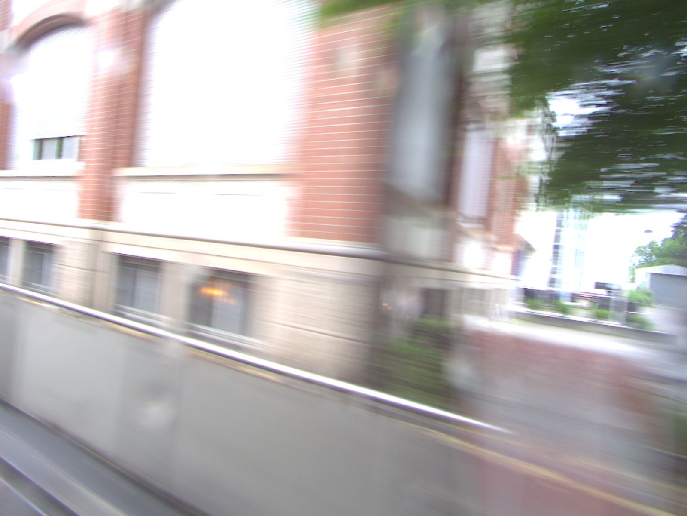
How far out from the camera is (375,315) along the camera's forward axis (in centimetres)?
438

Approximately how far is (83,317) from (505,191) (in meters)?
9.92

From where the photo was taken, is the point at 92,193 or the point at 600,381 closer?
the point at 600,381

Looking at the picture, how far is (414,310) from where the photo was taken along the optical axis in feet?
20.4

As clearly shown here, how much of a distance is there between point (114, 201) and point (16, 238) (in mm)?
2914

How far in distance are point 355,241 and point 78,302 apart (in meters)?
4.72

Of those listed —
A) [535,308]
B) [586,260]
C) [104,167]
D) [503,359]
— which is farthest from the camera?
[586,260]

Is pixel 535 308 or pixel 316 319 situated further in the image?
pixel 535 308

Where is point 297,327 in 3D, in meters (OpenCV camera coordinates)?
(-0.48, 0.69, 4.36)

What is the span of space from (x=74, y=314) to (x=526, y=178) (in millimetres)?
6477

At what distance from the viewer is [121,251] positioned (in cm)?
611

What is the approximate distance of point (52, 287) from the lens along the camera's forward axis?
740 cm

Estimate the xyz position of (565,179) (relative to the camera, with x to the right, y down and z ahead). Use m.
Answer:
(2.26, -0.77, 4.45)

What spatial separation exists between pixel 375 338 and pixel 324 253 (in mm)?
1003

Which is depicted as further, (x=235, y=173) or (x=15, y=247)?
(x=15, y=247)

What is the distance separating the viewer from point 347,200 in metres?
4.33

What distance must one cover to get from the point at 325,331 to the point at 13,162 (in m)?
8.47

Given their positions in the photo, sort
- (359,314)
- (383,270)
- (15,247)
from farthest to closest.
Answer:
1. (15,247)
2. (383,270)
3. (359,314)

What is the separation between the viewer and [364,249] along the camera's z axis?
4.22 metres

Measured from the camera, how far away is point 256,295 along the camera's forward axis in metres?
5.16

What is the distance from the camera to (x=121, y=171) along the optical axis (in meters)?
6.36

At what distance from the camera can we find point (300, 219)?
181 inches

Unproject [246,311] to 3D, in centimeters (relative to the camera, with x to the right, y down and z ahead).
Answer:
(-119, 62, 512)
